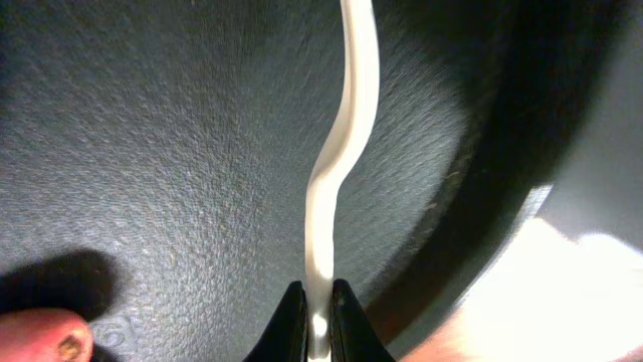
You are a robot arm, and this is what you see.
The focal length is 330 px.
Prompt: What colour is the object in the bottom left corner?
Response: Red-orange

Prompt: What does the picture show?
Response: A long, thin white object reaches down to dark gripper tips over a black, curved-edged surface, with part of a reddish object in the bottom left corner.

Prompt: How far from the camera would you say the spot at [45, 342] is (cm)?
Response: 11.6

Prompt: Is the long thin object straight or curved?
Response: It is gently curved.

